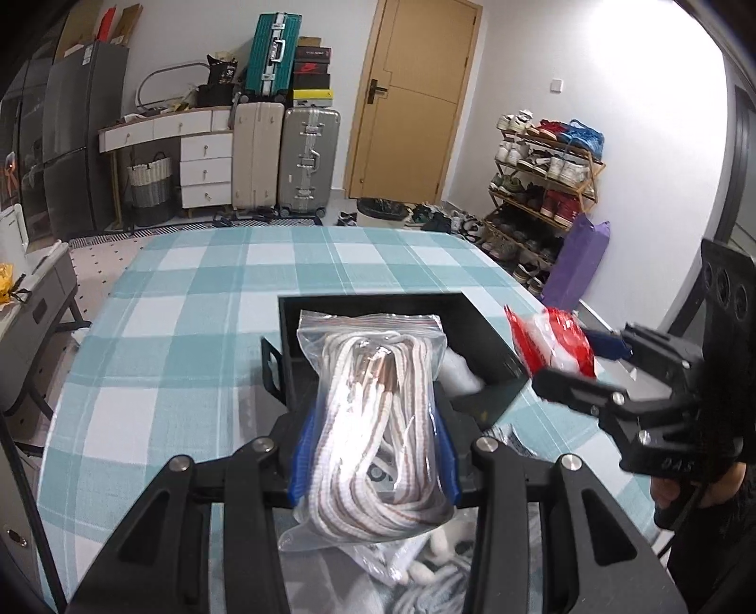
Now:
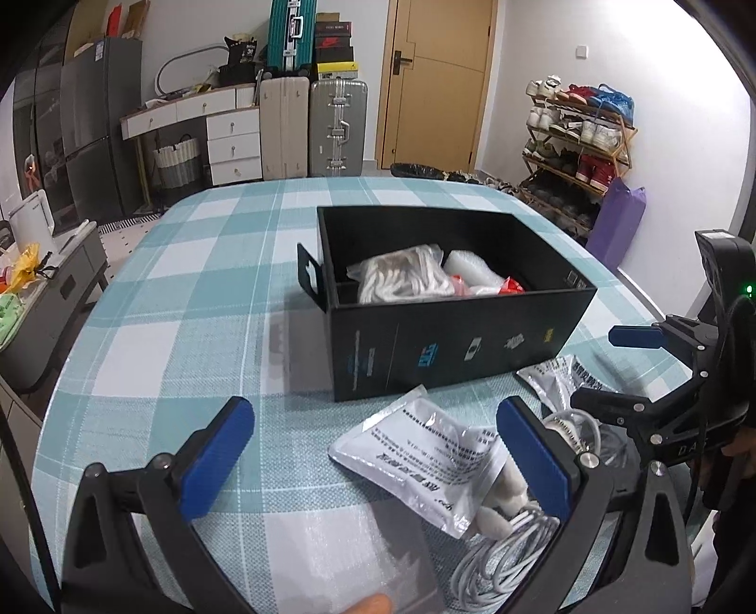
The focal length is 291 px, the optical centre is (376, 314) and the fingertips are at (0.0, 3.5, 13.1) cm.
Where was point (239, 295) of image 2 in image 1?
[209, 365]
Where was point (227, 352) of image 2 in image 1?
[203, 424]
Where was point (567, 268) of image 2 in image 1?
[507, 354]
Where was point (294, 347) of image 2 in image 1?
[260, 422]
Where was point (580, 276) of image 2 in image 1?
[517, 363]
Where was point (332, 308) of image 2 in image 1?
[290, 410]
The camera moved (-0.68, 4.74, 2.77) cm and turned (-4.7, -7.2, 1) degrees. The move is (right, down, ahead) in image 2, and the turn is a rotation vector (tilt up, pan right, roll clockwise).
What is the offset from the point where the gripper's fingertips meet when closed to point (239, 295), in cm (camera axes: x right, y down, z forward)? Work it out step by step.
In image 1: (209, 365)
Lens distortion: too large to triangulate
Estimated depth ~ 23.2 cm
Right of the camera ~ -11.9 cm
Down from the camera ~ -1.6 cm
Offset = (right, down, depth) - fingertips = (-11.9, -1.6, 23.2) - (0.0, 3.5, 13.1) = (-11.9, -5.1, 10.1) cm
If I closed now, would that point be between the fingertips? no
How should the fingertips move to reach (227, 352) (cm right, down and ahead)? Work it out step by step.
In image 1: (203, 424)
Lens distortion: too large to triangulate
Estimated depth ~ 18.6 cm
Right of the camera ~ -10.5 cm
Down from the camera ~ 2.7 cm
Offset = (right, down, depth) - fingertips = (-10.5, 2.7, 18.6) - (0.0, 3.5, 13.1) = (-10.5, -0.8, 5.5) cm
If I closed now, would that point be between the fingertips? no
